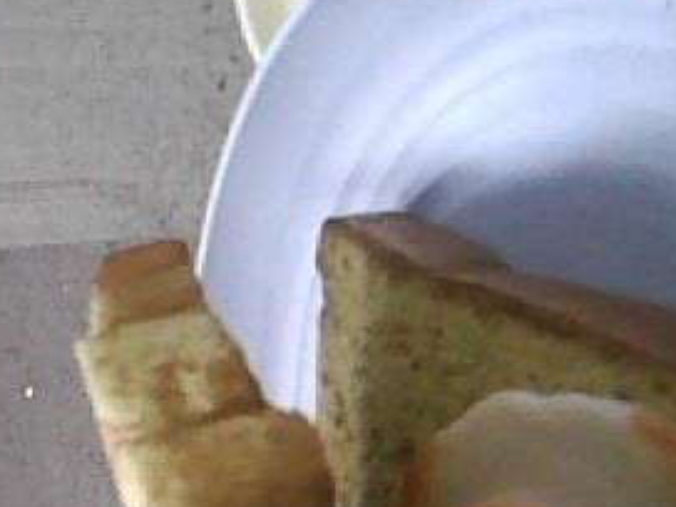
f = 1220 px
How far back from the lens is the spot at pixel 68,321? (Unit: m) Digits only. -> 0.479
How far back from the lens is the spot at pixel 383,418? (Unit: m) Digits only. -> 0.219
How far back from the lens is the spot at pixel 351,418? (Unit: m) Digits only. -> 0.229
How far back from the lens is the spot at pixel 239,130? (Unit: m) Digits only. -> 0.249
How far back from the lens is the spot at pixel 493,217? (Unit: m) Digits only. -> 0.231
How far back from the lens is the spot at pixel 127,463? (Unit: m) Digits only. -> 0.118
